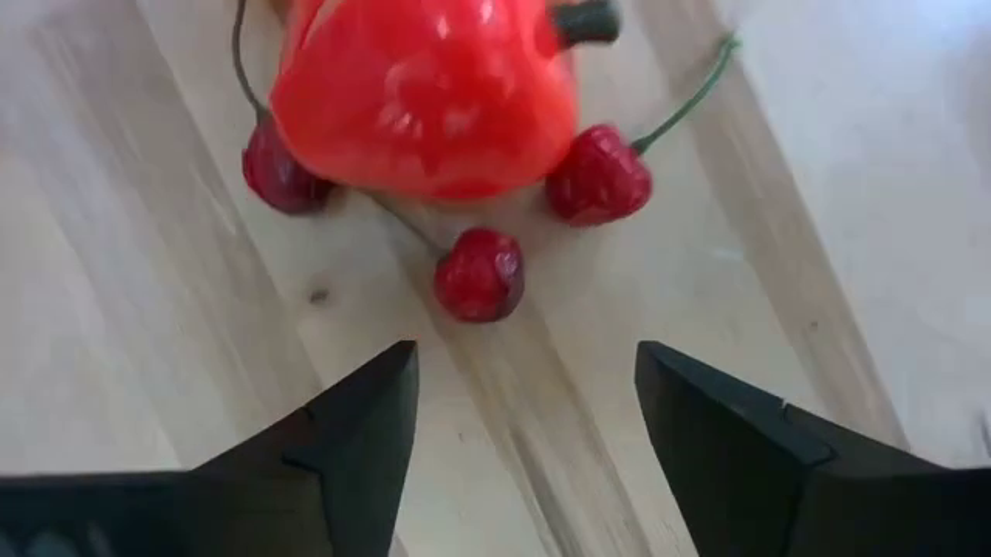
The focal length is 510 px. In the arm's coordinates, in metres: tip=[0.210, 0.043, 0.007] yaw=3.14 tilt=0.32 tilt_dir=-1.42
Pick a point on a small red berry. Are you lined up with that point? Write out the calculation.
Small red berry: pixel (281, 180)
Where the gripper would land: (538, 343)
Error right in the image ≈ -0.058 m
Error up in the image ≈ 0.040 m
Image right, in the arm's axes = (cos(yaw), sin(yaw)) = (cos(3.14), sin(3.14)) = (-1.000, 0.002)
Image up, in the arm's axes = (-sin(yaw), cos(yaw)) = (-0.002, -1.000)
Move = error right × image right + error up × image up = -0.058 × (-1.000, 0.002) + 0.040 × (-0.002, -1.000) = (0.058, -0.040) m
New position = tip + move = (0.210, 0.043) + (0.058, -0.040) = (0.268, 0.003) m
Distance to move = √(0.058² + (-0.040)²) = 0.070 m
Lined up (within 0.02 m)? 0.070 ≥ 0.02, so no
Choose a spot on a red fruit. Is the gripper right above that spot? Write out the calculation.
Red fruit: pixel (480, 271)
Where the gripper would land: (538, 343)
Error right in the image ≈ -0.013 m
Error up in the image ≈ 0.020 m
Image right, in the arm's axes = (cos(yaw), sin(yaw)) = (cos(3.14), sin(3.14)) = (-1.000, 0.002)
Image up, in the arm's axes = (-sin(yaw), cos(yaw)) = (-0.002, -1.000)
Move = error right × image right + error up × image up = -0.013 × (-1.000, 0.002) + 0.020 × (-0.002, -1.000) = (0.013, -0.020) m
New position = tip + move = (0.210, 0.043) + (0.013, -0.020) = (0.223, 0.023) m
Distance to move = √(0.013² + (-0.020)²) = 0.024 m
Lined up (within 0.02 m)? 0.024 ≥ 0.02, so no
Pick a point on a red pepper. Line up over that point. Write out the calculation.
Red pepper: pixel (425, 105)
Where the gripper would land: (538, 343)
Error right in the image ≈ -0.020 m
Error up in the image ≈ 0.047 m
Image right, in the arm's axes = (cos(yaw), sin(yaw)) = (cos(3.14), sin(3.14)) = (-1.000, 0.002)
Image up, in the arm's axes = (-sin(yaw), cos(yaw)) = (-0.002, -1.000)
Move = error right × image right + error up × image up = -0.020 × (-1.000, 0.002) + 0.047 × (-0.002, -1.000) = (0.020, -0.047) m
New position = tip + move = (0.210, 0.043) + (0.020, -0.047) = (0.230, -0.004) m
Distance to move = √(0.020² + (-0.047)²) = 0.051 m
Lined up already (within 0.02 m)? 0.051 ≥ 0.02, so no
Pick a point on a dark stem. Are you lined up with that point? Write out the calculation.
Dark stem: pixel (731, 44)
Where the gripper would land: (538, 343)
Error right in the image ≈ 0.049 m
Error up in the image ≈ 0.077 m
Image right, in the arm's axes = (cos(yaw), sin(yaw)) = (cos(3.14), sin(3.14)) = (-1.000, 0.002)
Image up, in the arm's axes = (-sin(yaw), cos(yaw)) = (-0.002, -1.000)
Move = error right × image right + error up × image up = 0.049 × (-1.000, 0.002) + 0.077 × (-0.002, -1.000) = (-0.049, -0.077) m
New position = tip + move = (0.210, 0.043) + (-0.049, -0.077) = (0.161, -0.034) m
Distance to move = √((-0.049)² + (-0.077)²) = 0.091 m
Lined up (within 0.02 m)? 0.091 ≥ 0.02, so no
